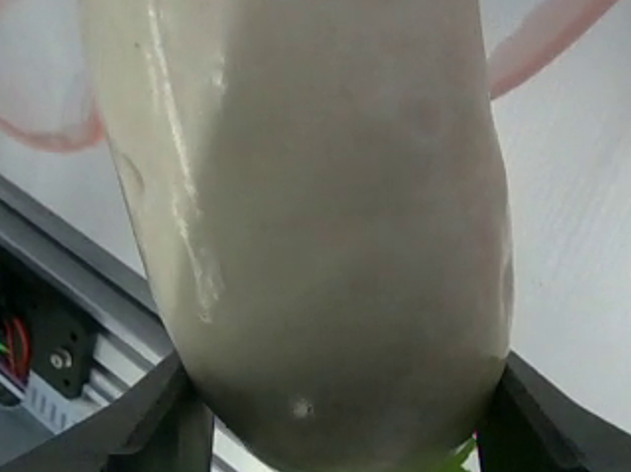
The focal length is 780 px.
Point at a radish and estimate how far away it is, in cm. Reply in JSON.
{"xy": [290, 110], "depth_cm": 9.1}
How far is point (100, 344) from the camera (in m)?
0.500
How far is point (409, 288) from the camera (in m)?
0.101
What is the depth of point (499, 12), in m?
0.306
